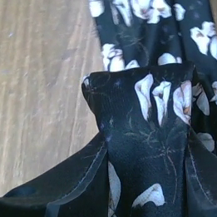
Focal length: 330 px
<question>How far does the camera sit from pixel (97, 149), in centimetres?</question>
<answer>approx. 11.2 cm</answer>
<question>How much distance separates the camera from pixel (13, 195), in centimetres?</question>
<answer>approx. 7.7 cm</answer>
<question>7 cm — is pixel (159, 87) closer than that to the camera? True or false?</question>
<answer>false</answer>
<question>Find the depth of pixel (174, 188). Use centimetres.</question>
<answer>approx. 10.2 cm</answer>
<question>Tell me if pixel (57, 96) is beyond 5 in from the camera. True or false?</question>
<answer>true</answer>
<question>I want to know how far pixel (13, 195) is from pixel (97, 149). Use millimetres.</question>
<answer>approx. 39 mm</answer>
